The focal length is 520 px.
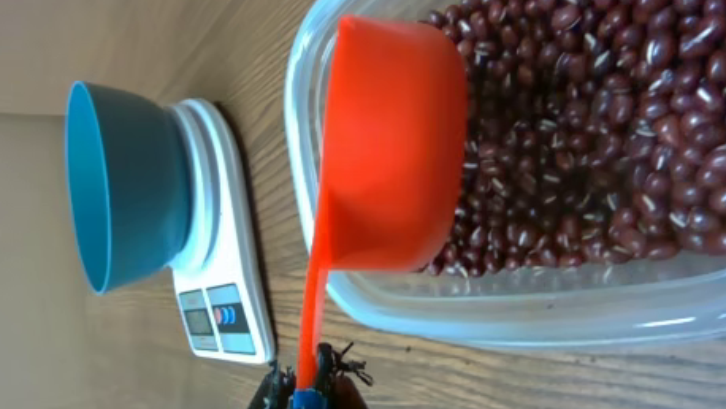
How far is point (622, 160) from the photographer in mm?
140

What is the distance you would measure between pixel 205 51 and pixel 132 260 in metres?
0.197

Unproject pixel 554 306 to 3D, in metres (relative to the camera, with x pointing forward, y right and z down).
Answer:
(0.120, 0.043, 0.023)

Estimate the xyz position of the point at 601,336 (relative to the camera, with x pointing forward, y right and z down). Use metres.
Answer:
(0.113, 0.051, 0.028)

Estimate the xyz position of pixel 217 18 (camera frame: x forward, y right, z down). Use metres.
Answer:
(0.417, -0.120, -0.153)

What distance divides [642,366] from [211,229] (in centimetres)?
29.2

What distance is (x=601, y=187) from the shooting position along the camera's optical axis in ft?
0.476

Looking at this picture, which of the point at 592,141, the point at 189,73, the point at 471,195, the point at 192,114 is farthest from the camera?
the point at 189,73

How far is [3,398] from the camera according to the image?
0.932 meters

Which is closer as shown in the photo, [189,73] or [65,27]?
[189,73]

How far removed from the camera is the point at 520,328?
0.412 feet

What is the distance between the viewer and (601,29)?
0.447 feet

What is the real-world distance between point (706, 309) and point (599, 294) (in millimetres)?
21

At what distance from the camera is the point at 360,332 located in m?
0.295

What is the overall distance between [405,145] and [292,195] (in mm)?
238

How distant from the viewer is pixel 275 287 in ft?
1.217

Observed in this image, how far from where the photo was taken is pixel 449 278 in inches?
7.29

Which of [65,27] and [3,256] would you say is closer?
[65,27]

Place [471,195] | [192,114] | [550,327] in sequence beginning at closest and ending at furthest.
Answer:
[550,327], [471,195], [192,114]

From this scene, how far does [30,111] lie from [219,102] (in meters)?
0.786

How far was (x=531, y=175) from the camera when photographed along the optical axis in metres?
0.160

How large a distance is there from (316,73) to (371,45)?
7.8 centimetres

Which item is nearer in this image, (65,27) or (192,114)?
(192,114)
